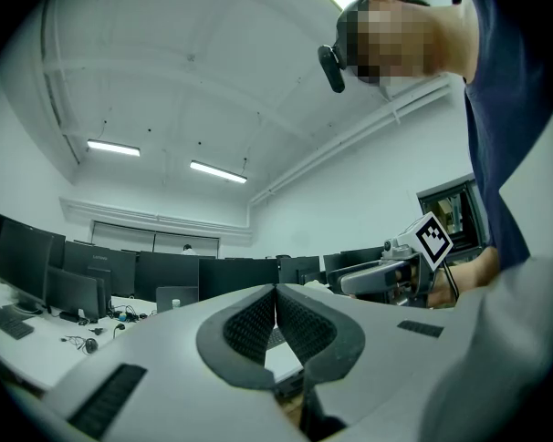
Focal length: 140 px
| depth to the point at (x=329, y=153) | 7.2 ft |
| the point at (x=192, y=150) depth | 8.4 ft |
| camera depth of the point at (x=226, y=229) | 12.2 ft |
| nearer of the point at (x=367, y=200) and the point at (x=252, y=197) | the point at (x=367, y=200) |
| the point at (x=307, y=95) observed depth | 5.5 ft |
